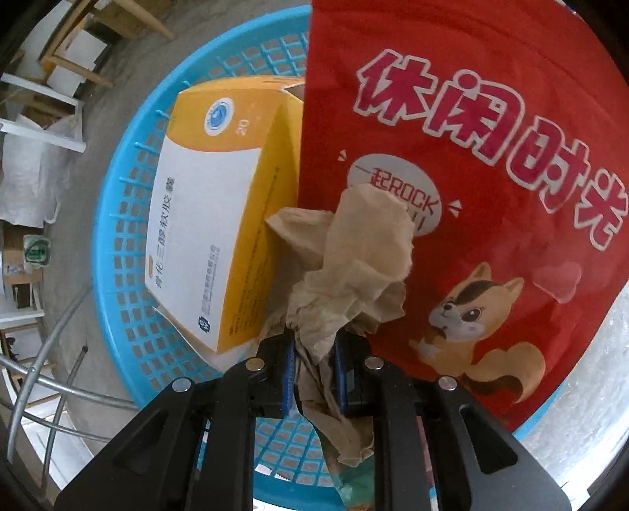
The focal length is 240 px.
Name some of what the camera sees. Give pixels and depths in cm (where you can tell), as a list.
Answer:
- orange-and-white box (211, 220): 7.9 cm
- red snack pouch (490, 188)
- blue basket (117, 251): 10.8 cm

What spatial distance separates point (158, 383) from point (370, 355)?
0.384 ft

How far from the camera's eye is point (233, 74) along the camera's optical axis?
102 millimetres

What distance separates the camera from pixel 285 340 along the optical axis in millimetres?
90

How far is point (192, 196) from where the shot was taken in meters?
0.080

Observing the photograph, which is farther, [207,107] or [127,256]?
[127,256]

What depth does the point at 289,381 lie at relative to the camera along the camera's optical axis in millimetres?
71

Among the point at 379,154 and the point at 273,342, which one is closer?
the point at 379,154

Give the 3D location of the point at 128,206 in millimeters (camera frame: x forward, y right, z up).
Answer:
(109, -108, 31)

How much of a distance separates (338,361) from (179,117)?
11.4 centimetres

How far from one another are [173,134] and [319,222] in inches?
2.82

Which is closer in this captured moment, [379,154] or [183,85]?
[379,154]

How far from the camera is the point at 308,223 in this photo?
8.2 centimetres

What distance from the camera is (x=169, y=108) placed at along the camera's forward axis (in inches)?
3.95

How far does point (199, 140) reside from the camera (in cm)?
7.4

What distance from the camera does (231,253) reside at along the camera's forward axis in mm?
79

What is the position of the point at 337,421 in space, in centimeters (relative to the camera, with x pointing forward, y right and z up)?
(7.8, 1.0, -6.3)
